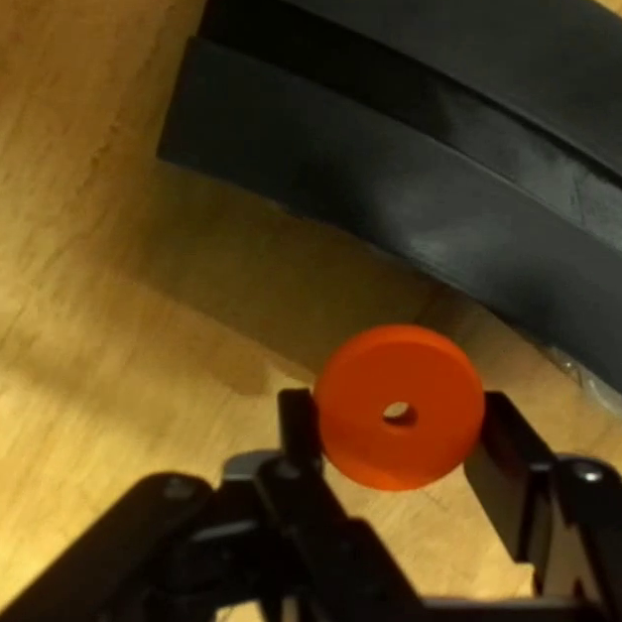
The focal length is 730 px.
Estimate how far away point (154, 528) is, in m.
0.108
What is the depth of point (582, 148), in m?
0.155
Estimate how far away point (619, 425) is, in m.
0.215
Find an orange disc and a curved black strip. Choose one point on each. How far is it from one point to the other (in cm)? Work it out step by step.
Orange disc: at (399, 391), depth ≈ 15.5 cm
Curved black strip: at (262, 128), depth ≈ 15.3 cm
Difference in the image plane ≈ 6.3 cm
Depth difference = 15.5 - 15.3 = 0.2 cm
Straight-line distance = √(difference in the image plane² + depth difference²) = √(6.3² + 0.2²) = 6.3 cm
